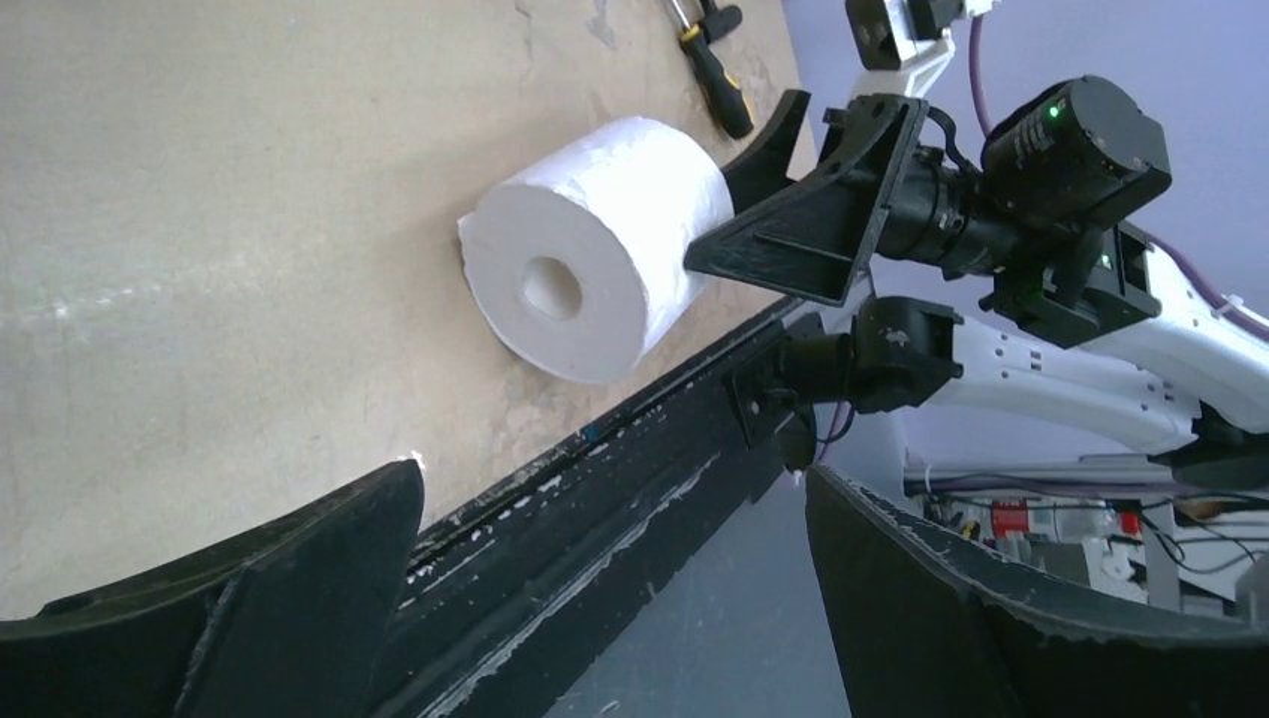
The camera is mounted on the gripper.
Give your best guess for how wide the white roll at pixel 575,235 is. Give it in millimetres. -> 100 mm
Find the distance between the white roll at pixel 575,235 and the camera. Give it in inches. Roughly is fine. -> 11 in
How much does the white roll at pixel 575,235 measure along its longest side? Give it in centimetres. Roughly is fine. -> 15 cm
